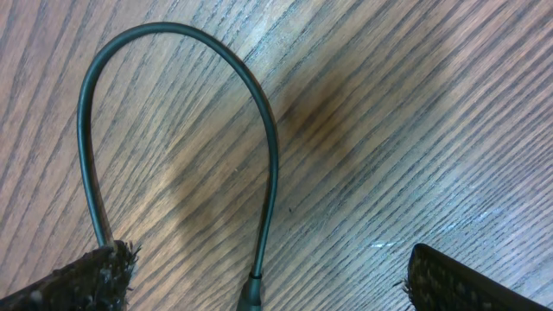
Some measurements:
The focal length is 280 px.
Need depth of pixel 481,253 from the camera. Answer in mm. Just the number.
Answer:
127
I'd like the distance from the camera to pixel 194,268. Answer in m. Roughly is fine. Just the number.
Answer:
0.15
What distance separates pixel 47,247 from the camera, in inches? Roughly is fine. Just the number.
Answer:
6
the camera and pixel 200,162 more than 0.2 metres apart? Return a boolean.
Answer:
false
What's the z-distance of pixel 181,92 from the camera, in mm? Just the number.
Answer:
123
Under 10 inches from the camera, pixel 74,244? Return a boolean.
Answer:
true
